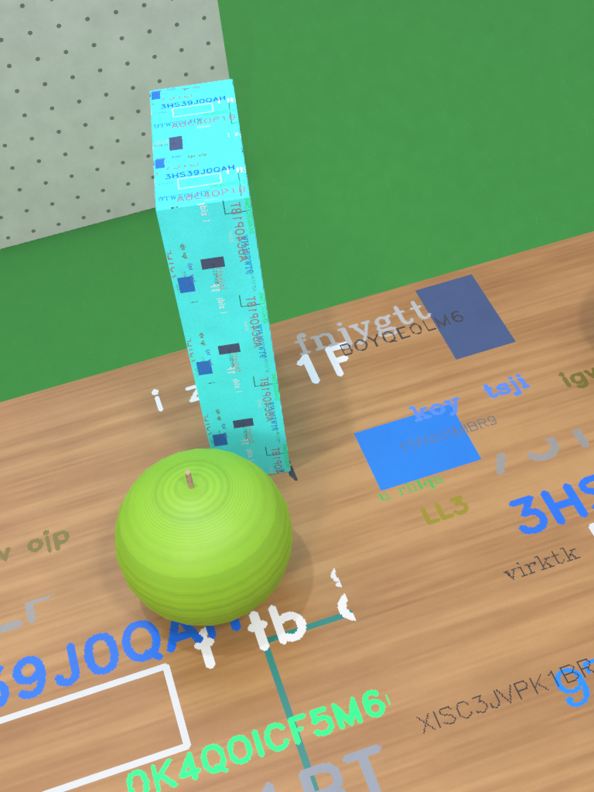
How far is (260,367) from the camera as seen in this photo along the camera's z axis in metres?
0.54

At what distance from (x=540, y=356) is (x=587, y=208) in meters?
1.39

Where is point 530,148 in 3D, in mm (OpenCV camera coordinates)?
(423, -447, 2074)

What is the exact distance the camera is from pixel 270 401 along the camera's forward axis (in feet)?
1.83

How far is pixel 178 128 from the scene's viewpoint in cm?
50.3

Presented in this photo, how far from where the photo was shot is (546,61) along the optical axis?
88.88 inches

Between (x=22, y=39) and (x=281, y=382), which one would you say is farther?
(x=22, y=39)

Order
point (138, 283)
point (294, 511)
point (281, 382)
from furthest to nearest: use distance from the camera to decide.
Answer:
1. point (138, 283)
2. point (281, 382)
3. point (294, 511)

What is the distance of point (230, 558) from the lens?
19.40 inches

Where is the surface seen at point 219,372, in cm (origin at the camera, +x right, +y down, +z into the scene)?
(-3.7, -1.1, 53.9)

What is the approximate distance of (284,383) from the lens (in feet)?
2.11

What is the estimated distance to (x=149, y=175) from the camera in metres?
2.00

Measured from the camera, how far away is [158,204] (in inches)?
18.41

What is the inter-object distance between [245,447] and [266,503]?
0.08 m

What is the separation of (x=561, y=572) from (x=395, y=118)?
1.74 meters

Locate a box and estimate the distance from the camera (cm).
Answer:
[217,268], 49.3 cm

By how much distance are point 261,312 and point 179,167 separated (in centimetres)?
7.4

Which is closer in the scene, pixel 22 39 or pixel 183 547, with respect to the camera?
pixel 183 547
